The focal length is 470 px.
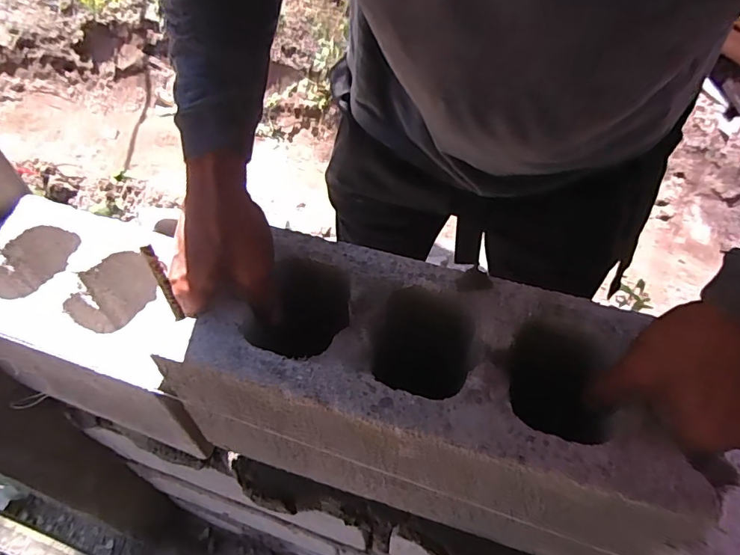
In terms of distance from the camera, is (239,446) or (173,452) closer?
(239,446)

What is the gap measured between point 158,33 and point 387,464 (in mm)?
2095

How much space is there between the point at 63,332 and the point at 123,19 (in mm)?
1994

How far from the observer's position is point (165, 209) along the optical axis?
1526mm

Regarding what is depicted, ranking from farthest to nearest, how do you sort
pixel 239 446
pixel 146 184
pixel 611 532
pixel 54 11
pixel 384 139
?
pixel 54 11
pixel 146 184
pixel 384 139
pixel 239 446
pixel 611 532

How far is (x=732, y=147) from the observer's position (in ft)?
5.01

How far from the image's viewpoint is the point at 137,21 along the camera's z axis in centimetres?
194.0

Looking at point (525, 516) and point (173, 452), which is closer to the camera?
point (525, 516)

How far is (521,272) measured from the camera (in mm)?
618

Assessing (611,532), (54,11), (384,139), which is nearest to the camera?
(611,532)

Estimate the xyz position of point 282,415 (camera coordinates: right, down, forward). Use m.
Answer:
(-0.068, 0.107, 0.363)

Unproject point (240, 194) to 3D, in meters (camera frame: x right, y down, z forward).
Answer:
(-0.099, -0.063, 0.361)

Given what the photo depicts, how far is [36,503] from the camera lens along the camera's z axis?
1.14 metres

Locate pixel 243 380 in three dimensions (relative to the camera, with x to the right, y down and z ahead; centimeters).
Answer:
(-9.1, 7.4, 33.8)

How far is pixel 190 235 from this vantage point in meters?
0.35

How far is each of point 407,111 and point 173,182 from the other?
4.168ft

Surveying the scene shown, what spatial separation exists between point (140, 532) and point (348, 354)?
92.6 cm

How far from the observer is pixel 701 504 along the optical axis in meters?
0.29

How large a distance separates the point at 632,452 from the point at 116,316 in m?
0.50

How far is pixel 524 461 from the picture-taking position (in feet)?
0.98

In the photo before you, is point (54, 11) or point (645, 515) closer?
point (645, 515)

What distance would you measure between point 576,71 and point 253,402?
12.06 inches

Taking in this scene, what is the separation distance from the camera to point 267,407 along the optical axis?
359 mm
